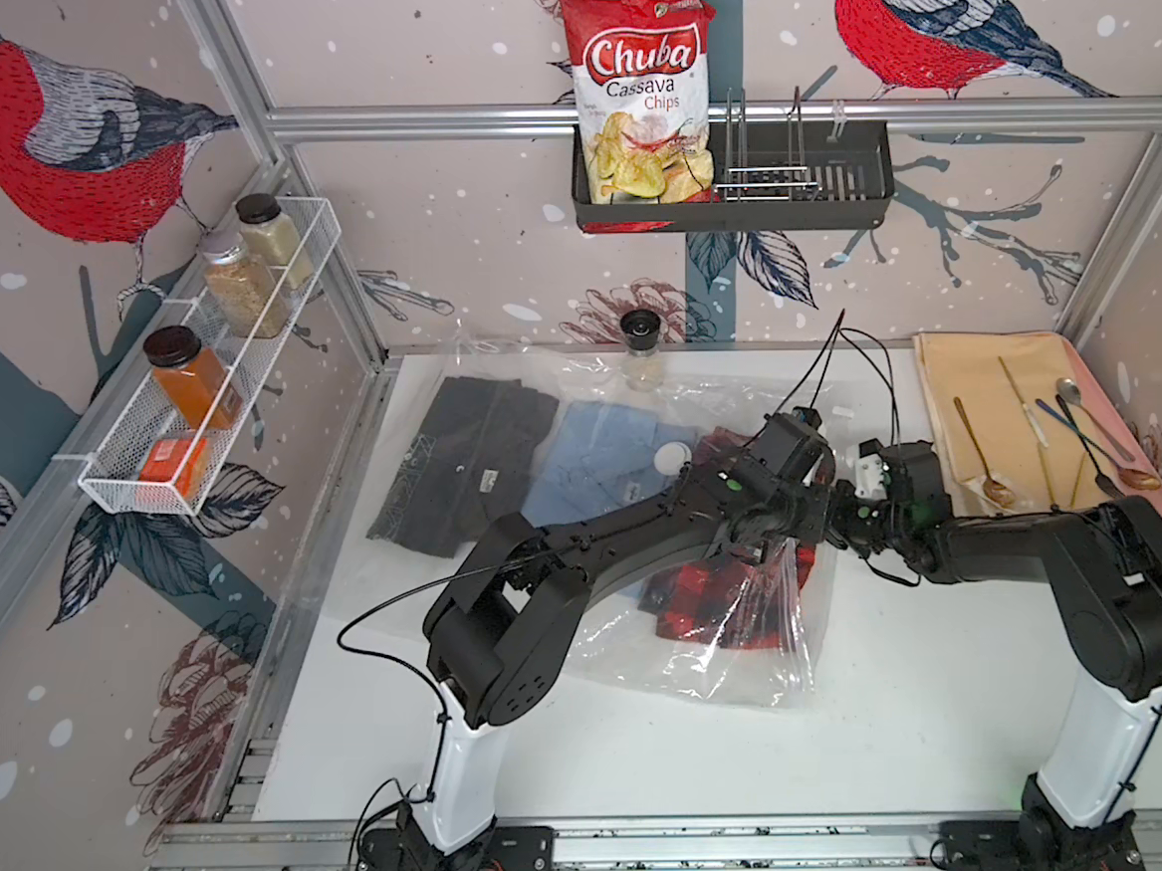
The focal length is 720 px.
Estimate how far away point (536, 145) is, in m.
1.026
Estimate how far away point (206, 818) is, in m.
0.827
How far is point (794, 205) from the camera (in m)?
0.935
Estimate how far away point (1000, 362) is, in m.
1.205
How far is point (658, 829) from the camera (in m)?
0.778
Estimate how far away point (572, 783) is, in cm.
82.0
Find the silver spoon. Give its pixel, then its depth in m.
(1068, 391), 1.154 m
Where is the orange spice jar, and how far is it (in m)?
(189, 373), 0.673 m
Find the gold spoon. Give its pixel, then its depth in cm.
(959, 413), 114.2 cm
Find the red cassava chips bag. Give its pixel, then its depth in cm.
(640, 58), 83.1 cm
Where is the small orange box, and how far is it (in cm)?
(163, 462), 67.9 cm
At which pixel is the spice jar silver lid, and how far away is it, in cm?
(246, 300), 77.5 cm
